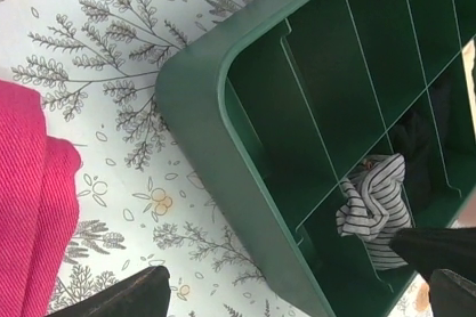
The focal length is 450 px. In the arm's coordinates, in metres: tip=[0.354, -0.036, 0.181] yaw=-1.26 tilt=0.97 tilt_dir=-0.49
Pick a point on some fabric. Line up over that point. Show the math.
Fabric: pixel (10, 187)
Where the gripper would land: (98, 203)
Error right in the picture ≈ -0.053 m
Error up in the picture ≈ 0.022 m
Picture right, in the arm's axes = (cos(yaw), sin(yaw)) = (cos(-1.26), sin(-1.26)) = (0.306, -0.952)
Picture up, in the arm's axes = (-sin(yaw), cos(yaw)) = (0.952, 0.306)
Move = error right × picture right + error up × picture up = -0.053 × (0.306, -0.952) + 0.022 × (0.952, 0.306) = (0.005, 0.057) m
Goal = tip + move = (0.354, -0.036) + (0.005, 0.057) = (0.359, 0.021) m
Length of the move = √(0.005² + 0.057²) = 0.057 m
Lined up before moving (within 0.02 m)? 0.057 ≥ 0.02, so no
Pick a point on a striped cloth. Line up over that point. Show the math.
Striped cloth: pixel (373, 213)
Where the gripper would land: (98, 203)
Error right in the picture ≈ 0.159 m
Error up in the picture ≈ -0.019 m
Picture right, in the arm's axes = (cos(yaw), sin(yaw)) = (cos(-1.26), sin(-1.26)) = (0.306, -0.952)
Picture up, in the arm's axes = (-sin(yaw), cos(yaw)) = (0.952, 0.306)
Move = error right × picture right + error up × picture up = 0.159 × (0.306, -0.952) + (-0.019) × (0.952, 0.306) = (0.031, -0.157) m
Goal = tip + move = (0.354, -0.036) + (0.031, -0.157) = (0.385, -0.193) m
Length of the move = √(0.031² + (-0.157)²) = 0.160 m
Lined up before moving (within 0.02 m)? 0.160 ≥ 0.02, so no
